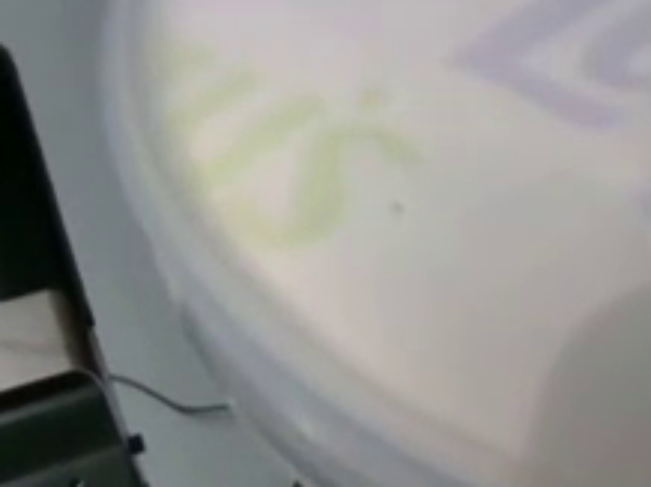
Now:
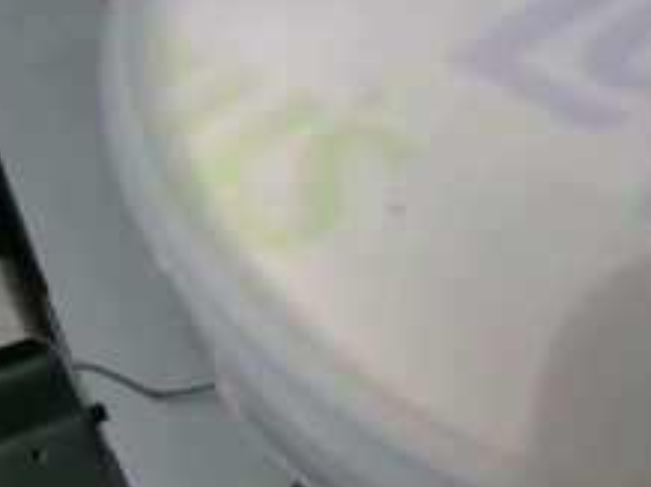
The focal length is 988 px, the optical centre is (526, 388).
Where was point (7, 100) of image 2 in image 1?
[55, 112]
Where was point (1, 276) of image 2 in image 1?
[50, 308]
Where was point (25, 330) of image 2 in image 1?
[70, 362]
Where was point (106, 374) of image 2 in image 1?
[136, 387]
